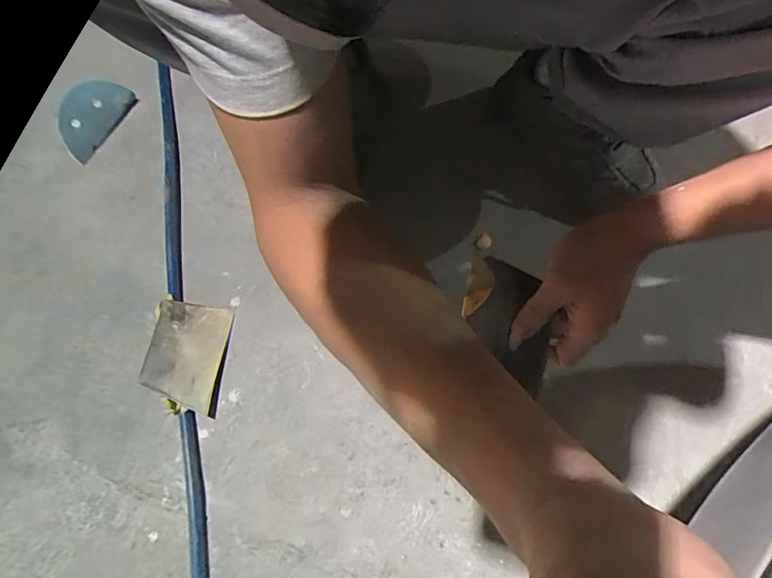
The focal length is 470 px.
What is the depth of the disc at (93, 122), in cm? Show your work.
Opposite edges: (125, 87), (70, 154)
Physical span ≈ 11.7 cm
Apparent span = √((125 - 70)² + (154 - 87)²) = 87 px
Depth = focal length × physical span / apparent span = 470 × 11.7 / 87 = 63.2 cm
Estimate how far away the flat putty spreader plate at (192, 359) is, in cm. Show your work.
Opposite edges: (196, 303), (177, 405)
Physical span ≈ 10.9 cm
Apparent span = √((196 - 177)² + (405 - 303)²) = 104 px
Depth = focal length × physical span / apparent span = 470 × 10.9 / 104 = 49.3 cm
